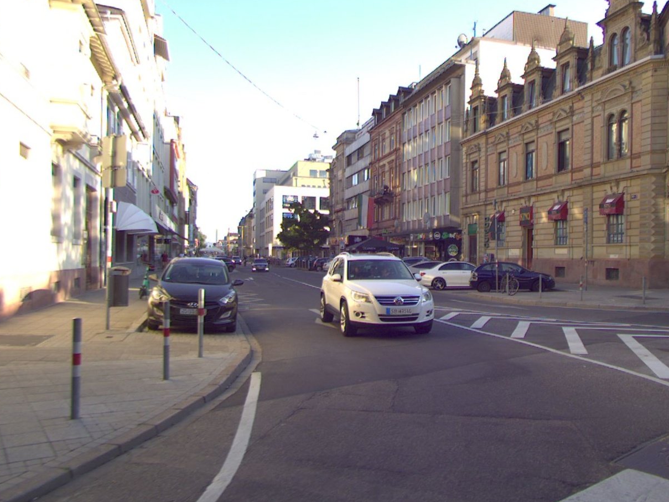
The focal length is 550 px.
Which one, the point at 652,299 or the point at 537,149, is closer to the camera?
the point at 652,299

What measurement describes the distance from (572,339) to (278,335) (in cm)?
548

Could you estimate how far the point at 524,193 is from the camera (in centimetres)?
3359

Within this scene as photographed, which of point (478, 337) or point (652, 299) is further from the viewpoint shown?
point (652, 299)

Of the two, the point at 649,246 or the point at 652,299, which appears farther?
the point at 649,246

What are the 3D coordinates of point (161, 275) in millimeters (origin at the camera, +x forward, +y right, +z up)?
(12070, -3680, -520)

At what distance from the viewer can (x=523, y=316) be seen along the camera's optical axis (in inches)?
533

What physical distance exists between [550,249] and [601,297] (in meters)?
12.8

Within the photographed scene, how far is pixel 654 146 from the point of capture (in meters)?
23.5

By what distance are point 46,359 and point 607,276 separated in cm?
2551

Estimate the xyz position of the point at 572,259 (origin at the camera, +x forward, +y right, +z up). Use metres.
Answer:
(28.99, 12.99, -0.47)

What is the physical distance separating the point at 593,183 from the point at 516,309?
14920 mm

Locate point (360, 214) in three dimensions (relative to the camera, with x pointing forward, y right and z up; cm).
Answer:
(5987, 296, 384)

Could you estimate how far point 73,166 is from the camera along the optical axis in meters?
17.7

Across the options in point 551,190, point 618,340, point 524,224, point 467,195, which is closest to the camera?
point 618,340

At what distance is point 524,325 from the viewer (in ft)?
38.8

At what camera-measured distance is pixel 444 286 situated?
28.3 metres

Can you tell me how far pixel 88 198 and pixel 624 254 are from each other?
76.9 ft

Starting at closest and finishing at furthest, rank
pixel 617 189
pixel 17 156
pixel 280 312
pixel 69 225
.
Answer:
1. pixel 17 156
2. pixel 280 312
3. pixel 69 225
4. pixel 617 189

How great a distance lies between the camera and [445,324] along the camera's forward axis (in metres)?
12.1

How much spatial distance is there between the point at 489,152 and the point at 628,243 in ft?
48.8

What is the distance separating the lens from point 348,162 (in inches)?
3056

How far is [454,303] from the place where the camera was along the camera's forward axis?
17606 millimetres
